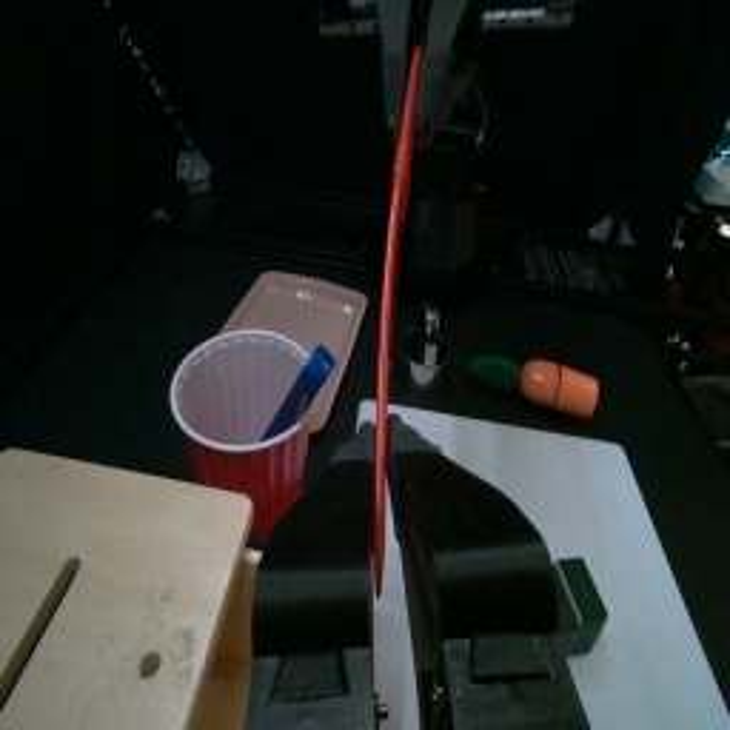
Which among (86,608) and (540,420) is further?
(540,420)

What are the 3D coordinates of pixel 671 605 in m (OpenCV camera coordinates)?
(0.223, 0.128, 0.317)

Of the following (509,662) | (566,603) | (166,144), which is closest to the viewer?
(509,662)

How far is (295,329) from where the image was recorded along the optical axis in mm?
498

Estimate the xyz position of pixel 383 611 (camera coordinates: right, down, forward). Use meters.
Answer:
(0.012, 0.123, 0.300)

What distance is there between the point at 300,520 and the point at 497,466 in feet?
1.083

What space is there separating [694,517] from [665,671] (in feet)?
0.428

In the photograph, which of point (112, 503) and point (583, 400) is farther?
point (583, 400)

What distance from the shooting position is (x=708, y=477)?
40.3 cm

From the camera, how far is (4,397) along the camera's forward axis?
419 millimetres

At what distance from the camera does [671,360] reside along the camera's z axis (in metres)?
0.520

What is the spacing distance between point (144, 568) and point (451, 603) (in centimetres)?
16.7

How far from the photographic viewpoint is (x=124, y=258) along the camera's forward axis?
23.54 inches

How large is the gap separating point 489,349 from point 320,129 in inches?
17.40

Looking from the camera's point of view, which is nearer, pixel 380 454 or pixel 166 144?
pixel 380 454

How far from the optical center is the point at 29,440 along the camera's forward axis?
387mm

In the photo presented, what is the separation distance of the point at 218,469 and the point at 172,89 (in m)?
0.648

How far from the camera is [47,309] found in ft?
1.678

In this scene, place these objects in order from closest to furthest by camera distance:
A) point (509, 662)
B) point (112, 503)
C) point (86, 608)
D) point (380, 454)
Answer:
point (509, 662)
point (380, 454)
point (86, 608)
point (112, 503)

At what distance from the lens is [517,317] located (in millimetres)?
547

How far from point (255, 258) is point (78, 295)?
21.8 cm

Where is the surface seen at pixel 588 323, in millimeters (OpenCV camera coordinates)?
(283, -46, 554)

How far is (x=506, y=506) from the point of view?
87mm
